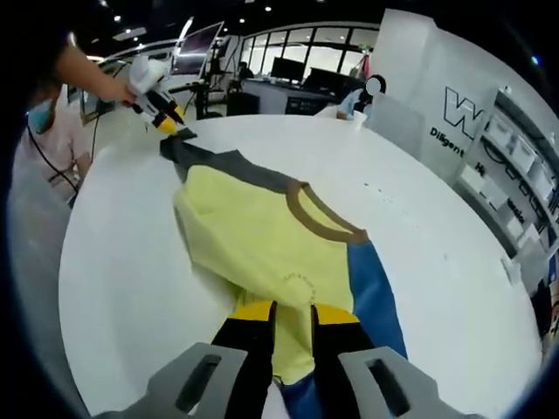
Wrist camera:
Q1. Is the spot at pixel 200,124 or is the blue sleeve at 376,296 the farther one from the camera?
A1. The spot at pixel 200,124

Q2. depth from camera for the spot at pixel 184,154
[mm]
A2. About 303 mm

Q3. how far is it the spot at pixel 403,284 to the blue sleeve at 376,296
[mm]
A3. About 60 mm

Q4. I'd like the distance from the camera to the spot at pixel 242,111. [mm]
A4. About 2232 mm

